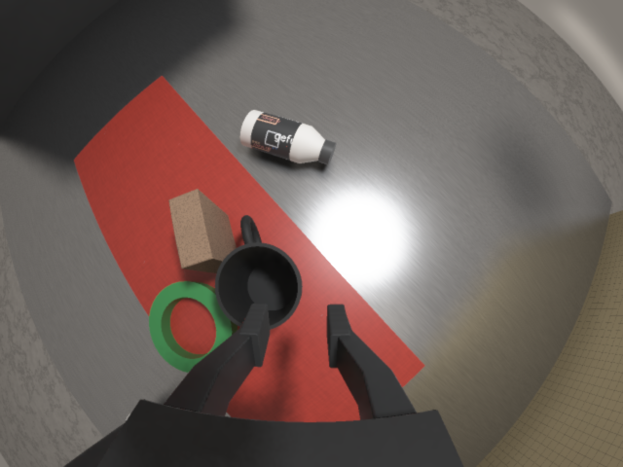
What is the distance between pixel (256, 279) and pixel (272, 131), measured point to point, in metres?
0.178
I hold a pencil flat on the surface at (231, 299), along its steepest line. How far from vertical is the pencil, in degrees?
2
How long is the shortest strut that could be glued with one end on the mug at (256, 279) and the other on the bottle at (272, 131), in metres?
0.091
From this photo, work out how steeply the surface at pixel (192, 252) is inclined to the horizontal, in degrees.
0
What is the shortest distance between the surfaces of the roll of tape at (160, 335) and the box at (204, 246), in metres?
0.019
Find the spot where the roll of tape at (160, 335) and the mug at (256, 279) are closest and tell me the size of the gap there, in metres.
0.021
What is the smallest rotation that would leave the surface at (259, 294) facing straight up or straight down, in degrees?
0
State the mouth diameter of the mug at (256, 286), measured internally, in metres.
0.072
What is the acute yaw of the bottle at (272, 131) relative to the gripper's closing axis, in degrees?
22
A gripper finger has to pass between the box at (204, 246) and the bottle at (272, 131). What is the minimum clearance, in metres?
0.090
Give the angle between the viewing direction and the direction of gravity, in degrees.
11
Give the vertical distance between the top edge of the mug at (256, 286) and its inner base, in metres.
0.087
